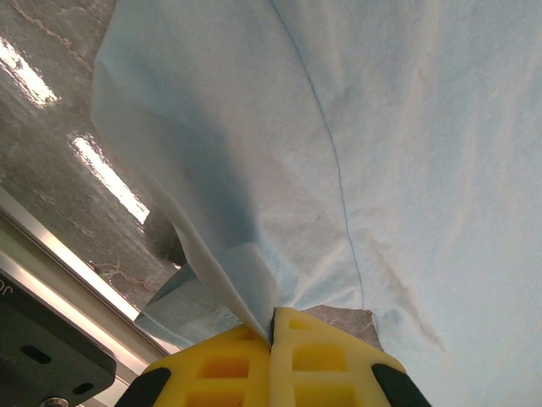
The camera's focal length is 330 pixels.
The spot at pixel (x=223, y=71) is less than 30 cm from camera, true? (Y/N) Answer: Y.
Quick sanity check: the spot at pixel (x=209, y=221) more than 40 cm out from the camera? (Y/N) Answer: N.
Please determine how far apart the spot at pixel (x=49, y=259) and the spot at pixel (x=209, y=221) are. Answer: 7.4 cm.
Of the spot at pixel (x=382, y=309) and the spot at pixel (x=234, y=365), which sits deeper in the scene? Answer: The spot at pixel (x=382, y=309).
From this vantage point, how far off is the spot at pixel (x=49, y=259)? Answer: 14.9 cm.
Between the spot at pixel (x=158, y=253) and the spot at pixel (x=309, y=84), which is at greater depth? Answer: The spot at pixel (x=158, y=253).
